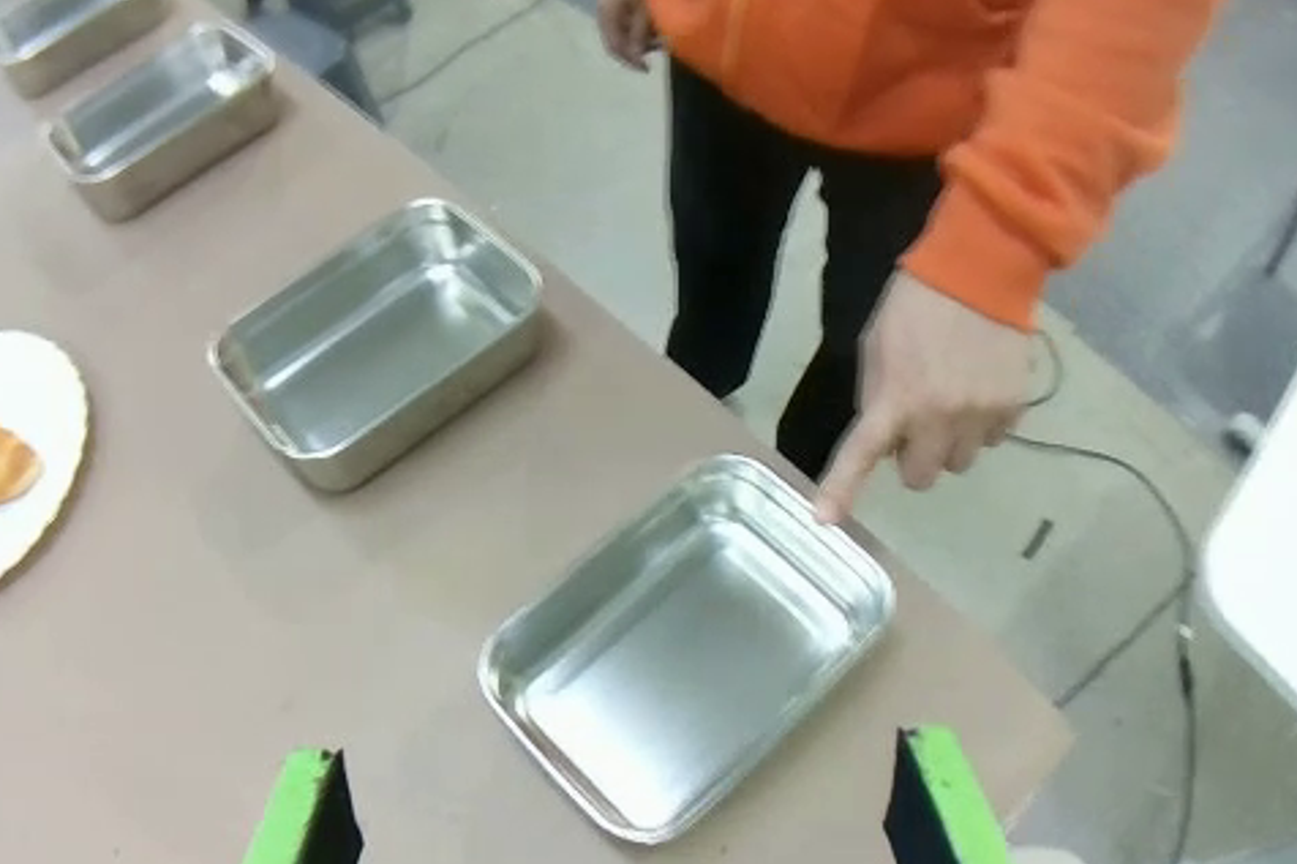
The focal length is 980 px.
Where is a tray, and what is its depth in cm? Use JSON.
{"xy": [707, 628], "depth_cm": 51.6}
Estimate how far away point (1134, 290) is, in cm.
174.4
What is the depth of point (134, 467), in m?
0.583
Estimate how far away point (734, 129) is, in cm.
100.5
